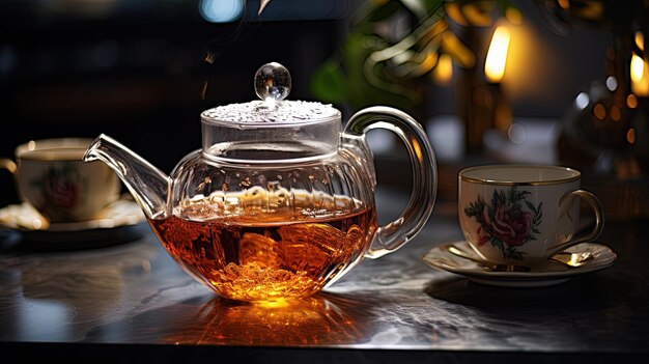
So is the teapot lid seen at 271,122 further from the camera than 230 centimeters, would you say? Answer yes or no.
No.
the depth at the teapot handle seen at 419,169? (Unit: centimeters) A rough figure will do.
Roughly 109 centimeters from the viewpoint.
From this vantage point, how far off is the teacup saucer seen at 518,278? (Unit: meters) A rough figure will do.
Close to 1.07 meters.
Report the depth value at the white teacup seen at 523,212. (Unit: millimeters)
It's about 1075 millimeters away.
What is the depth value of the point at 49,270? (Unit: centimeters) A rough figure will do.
Estimated at 120 centimeters.
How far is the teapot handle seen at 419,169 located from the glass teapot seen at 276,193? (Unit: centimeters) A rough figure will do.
I'd say 10 centimeters.
